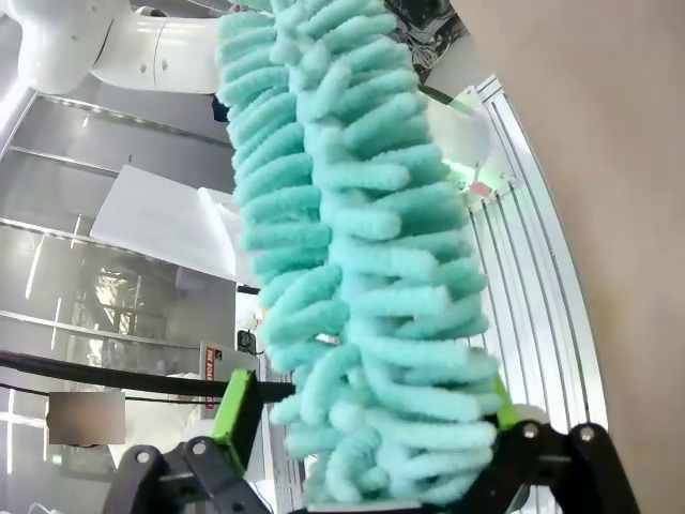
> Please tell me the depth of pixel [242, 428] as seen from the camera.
11.5 cm
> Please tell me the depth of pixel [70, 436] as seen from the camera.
100.4 cm
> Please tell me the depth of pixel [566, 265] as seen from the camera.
47.3 cm
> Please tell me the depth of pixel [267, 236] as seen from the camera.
12.1 cm
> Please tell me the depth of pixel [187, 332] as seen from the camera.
244.9 cm
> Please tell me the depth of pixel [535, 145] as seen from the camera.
38.8 cm
